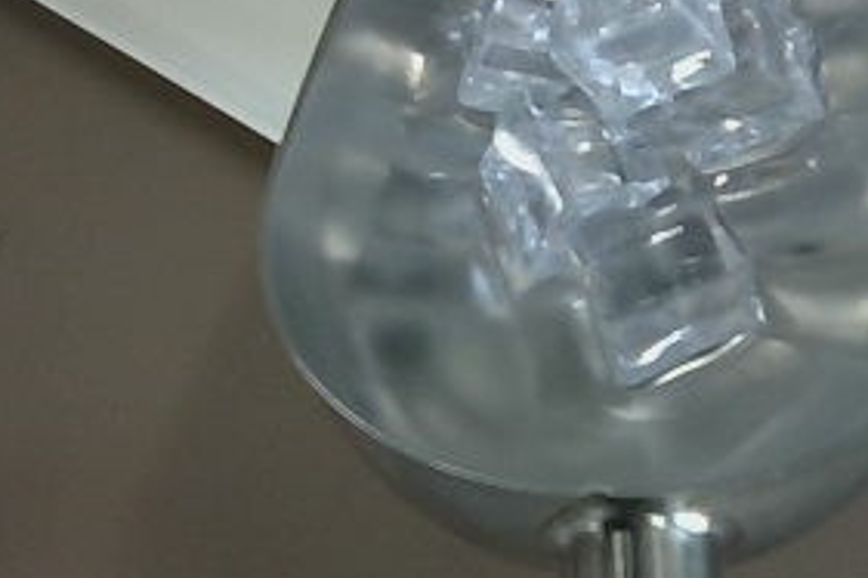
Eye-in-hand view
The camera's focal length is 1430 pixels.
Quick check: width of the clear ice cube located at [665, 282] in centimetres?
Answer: 1.7
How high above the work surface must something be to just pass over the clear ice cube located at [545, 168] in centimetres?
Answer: 20.3
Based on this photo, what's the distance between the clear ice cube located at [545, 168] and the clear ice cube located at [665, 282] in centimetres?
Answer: 1.9
